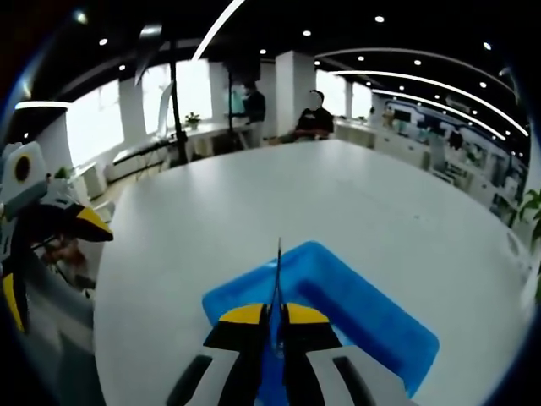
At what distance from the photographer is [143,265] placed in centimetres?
21.3

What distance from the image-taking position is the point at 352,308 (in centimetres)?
13.8

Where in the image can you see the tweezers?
[278,274]

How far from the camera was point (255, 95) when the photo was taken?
187.4cm

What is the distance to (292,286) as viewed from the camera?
178 mm

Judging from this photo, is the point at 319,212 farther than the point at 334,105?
No

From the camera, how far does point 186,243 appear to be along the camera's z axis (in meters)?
0.257

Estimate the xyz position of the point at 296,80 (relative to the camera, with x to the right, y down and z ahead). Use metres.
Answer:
(0.495, -2.819, 2.891)

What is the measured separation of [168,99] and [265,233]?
2.200 ft

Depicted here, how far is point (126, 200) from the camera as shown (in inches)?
15.81

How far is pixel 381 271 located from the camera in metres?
0.201

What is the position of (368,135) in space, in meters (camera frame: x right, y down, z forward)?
(1.654, -1.407, 2.543)

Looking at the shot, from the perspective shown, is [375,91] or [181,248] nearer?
[181,248]

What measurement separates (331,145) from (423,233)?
73.7 cm

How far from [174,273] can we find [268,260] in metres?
0.129

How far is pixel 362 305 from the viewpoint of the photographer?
13.0 centimetres

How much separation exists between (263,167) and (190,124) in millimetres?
2603

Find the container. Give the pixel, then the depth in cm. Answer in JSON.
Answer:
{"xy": [355, 314], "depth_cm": 13.6}

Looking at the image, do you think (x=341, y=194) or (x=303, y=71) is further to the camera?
(x=303, y=71)
